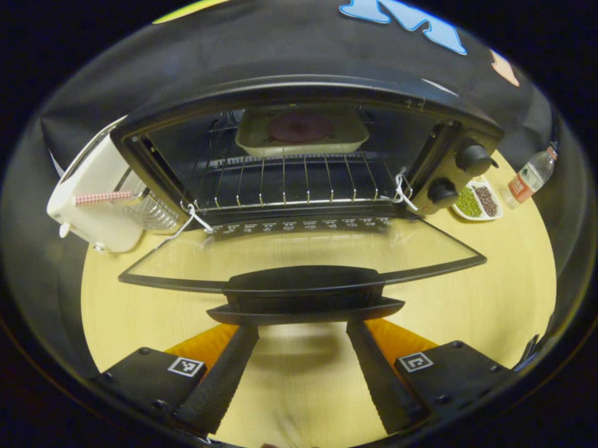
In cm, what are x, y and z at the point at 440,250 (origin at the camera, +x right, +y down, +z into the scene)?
(20.0, 4.1, 22.7)

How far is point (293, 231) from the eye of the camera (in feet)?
0.832

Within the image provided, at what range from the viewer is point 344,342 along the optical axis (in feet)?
0.584

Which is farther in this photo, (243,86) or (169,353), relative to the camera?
(243,86)

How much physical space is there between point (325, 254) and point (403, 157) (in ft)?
0.527

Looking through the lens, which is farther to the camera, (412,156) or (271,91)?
(412,156)

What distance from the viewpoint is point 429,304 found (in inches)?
7.41

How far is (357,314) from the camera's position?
0.101 m

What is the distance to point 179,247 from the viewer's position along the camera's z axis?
9.66 inches

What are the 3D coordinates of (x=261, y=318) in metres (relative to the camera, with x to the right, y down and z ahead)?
(-0.022, 0.061, 0.101)

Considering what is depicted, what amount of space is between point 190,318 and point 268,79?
0.279 meters

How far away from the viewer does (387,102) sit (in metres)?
0.100

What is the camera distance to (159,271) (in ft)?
0.732

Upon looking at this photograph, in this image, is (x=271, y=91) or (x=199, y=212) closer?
(x=271, y=91)

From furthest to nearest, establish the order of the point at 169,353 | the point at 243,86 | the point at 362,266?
the point at 362,266
the point at 243,86
the point at 169,353

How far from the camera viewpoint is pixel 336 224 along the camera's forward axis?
25.7 centimetres

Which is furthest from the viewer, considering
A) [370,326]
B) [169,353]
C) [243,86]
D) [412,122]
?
[412,122]

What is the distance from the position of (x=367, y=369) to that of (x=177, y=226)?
27.8 centimetres

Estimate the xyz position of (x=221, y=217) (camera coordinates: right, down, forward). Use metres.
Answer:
(-0.102, -0.010, 0.249)

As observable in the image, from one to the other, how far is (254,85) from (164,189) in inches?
5.69

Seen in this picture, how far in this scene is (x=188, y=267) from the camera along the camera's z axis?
0.228 metres

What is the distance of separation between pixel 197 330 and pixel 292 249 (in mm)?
168

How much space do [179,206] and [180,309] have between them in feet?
0.484
